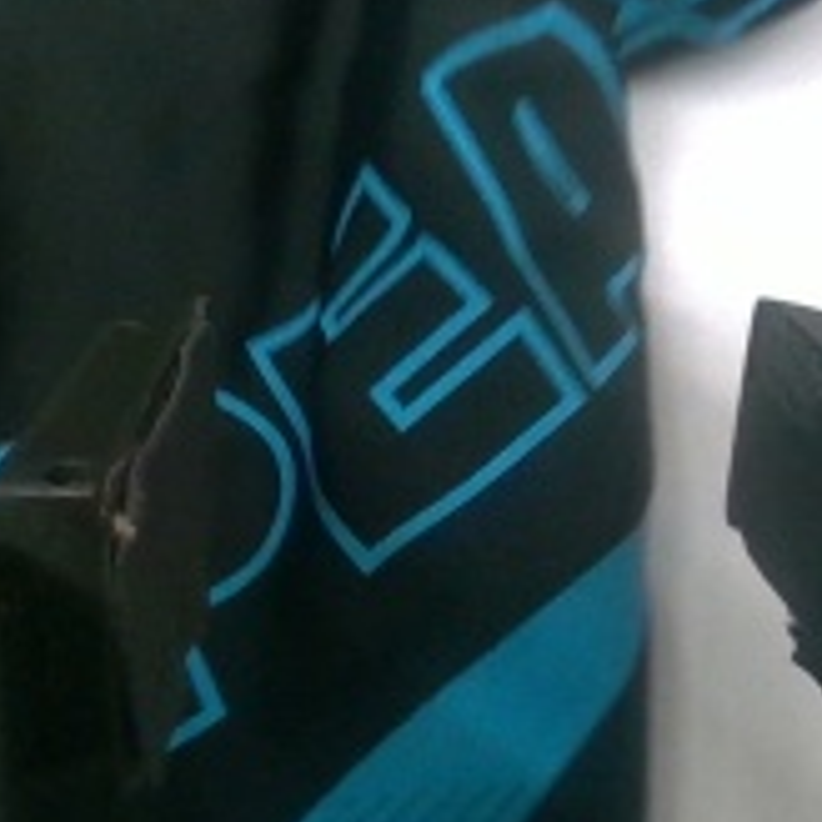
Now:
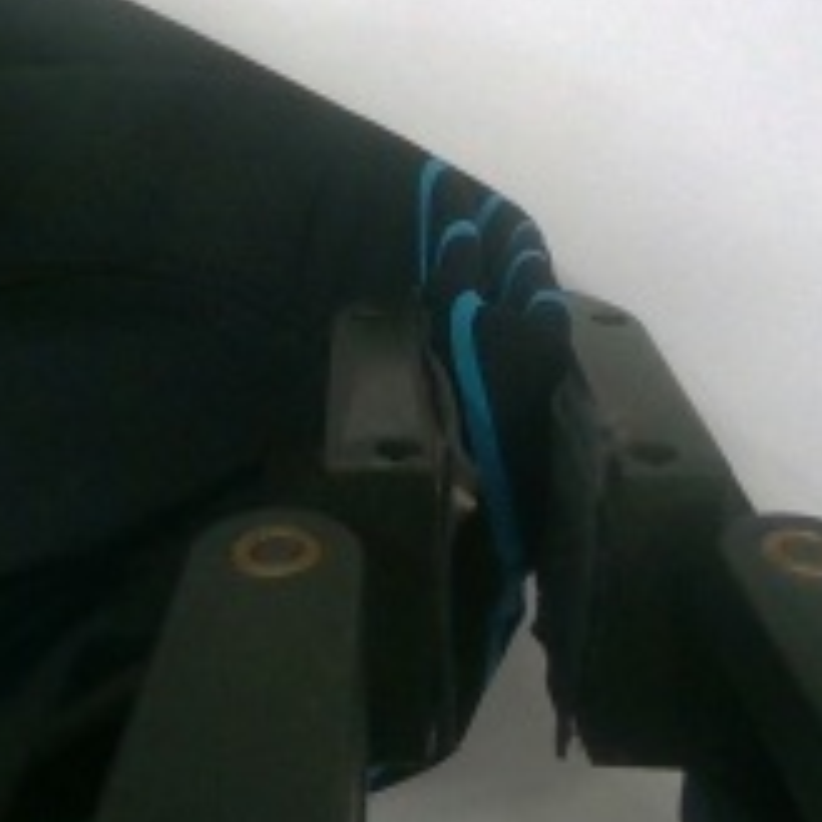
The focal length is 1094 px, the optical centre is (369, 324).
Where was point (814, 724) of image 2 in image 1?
on the gripper
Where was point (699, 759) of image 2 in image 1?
on the gripper
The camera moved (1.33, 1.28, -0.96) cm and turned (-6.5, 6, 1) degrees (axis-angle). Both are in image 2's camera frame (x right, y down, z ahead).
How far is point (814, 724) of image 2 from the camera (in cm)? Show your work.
Same point in image 1: it moves with the camera, so can't triangulate
Estimated depth ≈ 5.6 cm
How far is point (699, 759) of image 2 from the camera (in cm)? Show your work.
Same point in image 1: it moves with the camera, so can't triangulate
Estimated depth ≈ 7.5 cm
